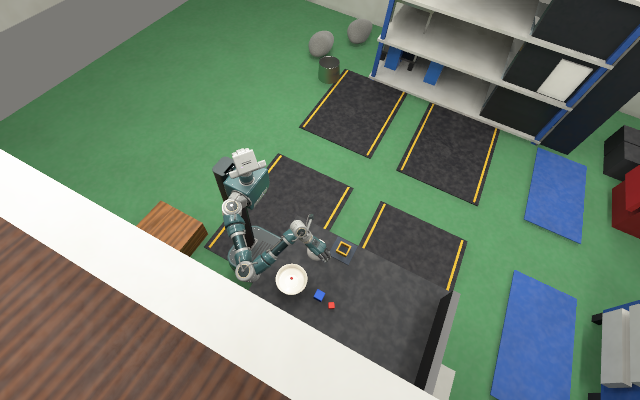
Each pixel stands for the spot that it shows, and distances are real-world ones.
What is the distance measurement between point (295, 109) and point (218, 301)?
333.6 centimetres

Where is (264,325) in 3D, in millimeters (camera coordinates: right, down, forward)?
(-132, 298, 763)

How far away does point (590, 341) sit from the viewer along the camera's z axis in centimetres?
266.5

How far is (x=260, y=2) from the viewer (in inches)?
198.05

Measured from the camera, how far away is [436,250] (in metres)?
2.980

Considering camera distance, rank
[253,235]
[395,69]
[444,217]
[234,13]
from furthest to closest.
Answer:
1. [234,13]
2. [395,69]
3. [444,217]
4. [253,235]

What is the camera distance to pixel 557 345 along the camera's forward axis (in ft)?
8.524

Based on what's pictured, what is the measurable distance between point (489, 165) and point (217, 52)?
3.701 m

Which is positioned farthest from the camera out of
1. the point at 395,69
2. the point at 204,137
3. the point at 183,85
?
the point at 395,69

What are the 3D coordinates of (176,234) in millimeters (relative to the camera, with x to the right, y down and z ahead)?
(-1189, 286, 2659)

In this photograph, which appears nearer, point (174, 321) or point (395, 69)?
point (174, 321)

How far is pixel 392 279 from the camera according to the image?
191.6 cm

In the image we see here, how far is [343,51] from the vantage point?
4518 millimetres

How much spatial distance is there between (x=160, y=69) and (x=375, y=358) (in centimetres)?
411.7

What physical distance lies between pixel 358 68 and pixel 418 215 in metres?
2.297

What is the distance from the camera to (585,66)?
3.041m

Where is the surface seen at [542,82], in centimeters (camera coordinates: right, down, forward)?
(230.0, -121.4, 331.8)

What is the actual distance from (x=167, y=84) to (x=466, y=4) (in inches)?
136.49

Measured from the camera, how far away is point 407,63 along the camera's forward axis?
14.321 ft

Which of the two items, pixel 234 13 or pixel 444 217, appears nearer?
pixel 444 217

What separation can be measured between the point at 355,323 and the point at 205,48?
13.519 feet

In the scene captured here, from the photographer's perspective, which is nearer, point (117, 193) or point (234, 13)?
point (117, 193)

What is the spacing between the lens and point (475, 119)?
3917 millimetres
